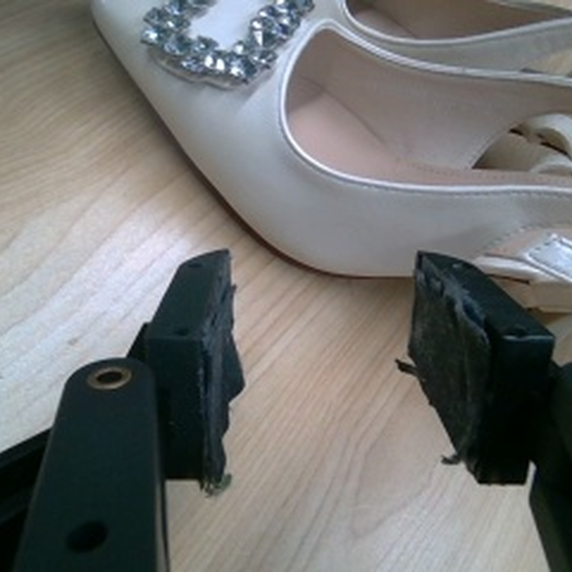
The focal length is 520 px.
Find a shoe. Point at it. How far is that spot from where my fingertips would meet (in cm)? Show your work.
Where the fingertips would meet: pixel (318, 315), depth ≈ 11.2 cm
Shoe: pixel (272, 141), depth ≈ 14.9 cm
Ahead = object depth - fingertip depth = 14.9 - 11.2 = 3.7 cm
Right of the fingertips ≈ -1.0 cm
Down from the fingertips ≈ -4.8 cm
Straight-line distance = √(ahead² + right² + down²) = √(3.7² + (-1.0)² + (-4.8)²) = 6.1 cm
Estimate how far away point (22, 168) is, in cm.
15.5
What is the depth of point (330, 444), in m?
0.156
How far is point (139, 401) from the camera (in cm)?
6.8
